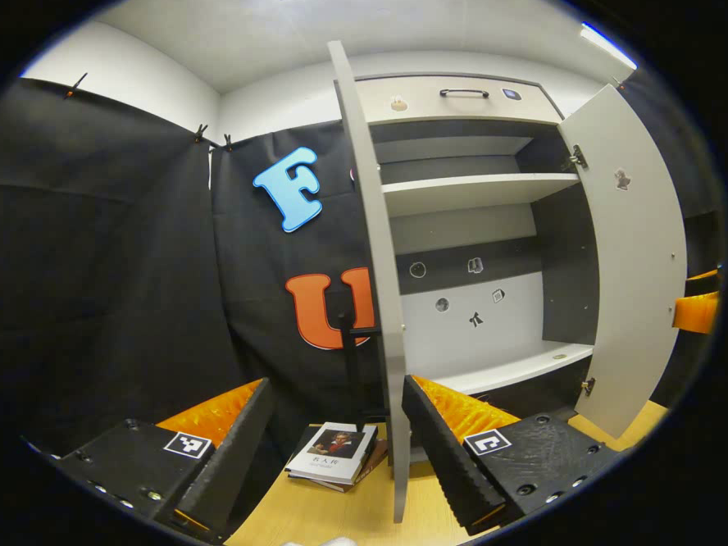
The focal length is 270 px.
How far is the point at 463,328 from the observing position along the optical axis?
0.651 m

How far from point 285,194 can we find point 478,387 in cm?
85.2

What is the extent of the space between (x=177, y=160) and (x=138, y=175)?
0.629ft

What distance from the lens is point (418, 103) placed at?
1.227 feet

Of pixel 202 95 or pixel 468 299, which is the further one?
pixel 202 95

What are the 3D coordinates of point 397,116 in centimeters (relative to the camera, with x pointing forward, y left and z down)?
(37.5, -6.4, -30.3)

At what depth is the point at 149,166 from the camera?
559 mm

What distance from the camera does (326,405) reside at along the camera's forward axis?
0.849 meters

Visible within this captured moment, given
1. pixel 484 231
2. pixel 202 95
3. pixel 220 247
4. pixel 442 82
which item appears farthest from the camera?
pixel 202 95

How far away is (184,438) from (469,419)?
0.365ft

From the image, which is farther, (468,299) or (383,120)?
(468,299)

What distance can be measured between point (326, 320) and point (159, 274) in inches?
22.32

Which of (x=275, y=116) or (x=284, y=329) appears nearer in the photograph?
(x=284, y=329)

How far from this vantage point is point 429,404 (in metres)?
0.106

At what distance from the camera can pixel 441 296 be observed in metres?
0.652

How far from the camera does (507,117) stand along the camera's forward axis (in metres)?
0.369

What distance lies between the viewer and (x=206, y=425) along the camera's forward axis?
0.077 meters

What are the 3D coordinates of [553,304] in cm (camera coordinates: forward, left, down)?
(58.4, -52.9, 10.0)

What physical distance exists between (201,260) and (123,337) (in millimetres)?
422

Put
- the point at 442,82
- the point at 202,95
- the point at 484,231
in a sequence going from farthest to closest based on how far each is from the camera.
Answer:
the point at 202,95 > the point at 484,231 > the point at 442,82

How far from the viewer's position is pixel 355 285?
0.832 metres

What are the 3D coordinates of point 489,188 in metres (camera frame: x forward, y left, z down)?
(0.432, -0.241, -0.178)

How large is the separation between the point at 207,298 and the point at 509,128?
1038 mm
